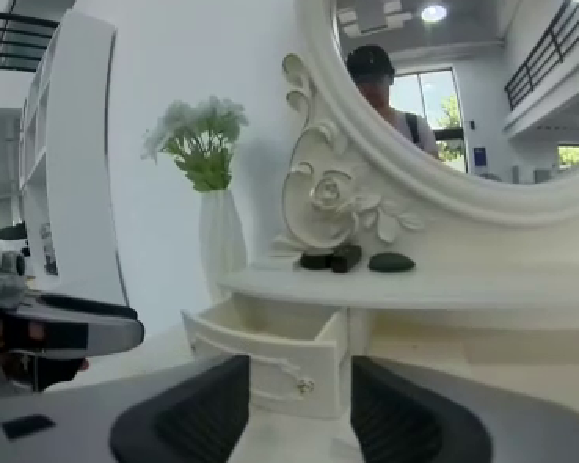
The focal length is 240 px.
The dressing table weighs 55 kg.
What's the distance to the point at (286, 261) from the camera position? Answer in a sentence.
Its depth is about 0.307m.
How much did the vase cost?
Can't tell from the photo.
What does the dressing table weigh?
55 kg.
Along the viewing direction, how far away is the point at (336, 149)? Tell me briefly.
Depth: 0.316m.
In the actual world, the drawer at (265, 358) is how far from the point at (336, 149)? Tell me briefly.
About 0.271m, straight-line.
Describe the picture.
A gripper faces a white dressing table with an ornate mirror, an open drawer, a few small dark objects on top and a vase of white flowers beside it.
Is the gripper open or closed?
The gripper is open.
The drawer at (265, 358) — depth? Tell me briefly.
0.169m, roughly.
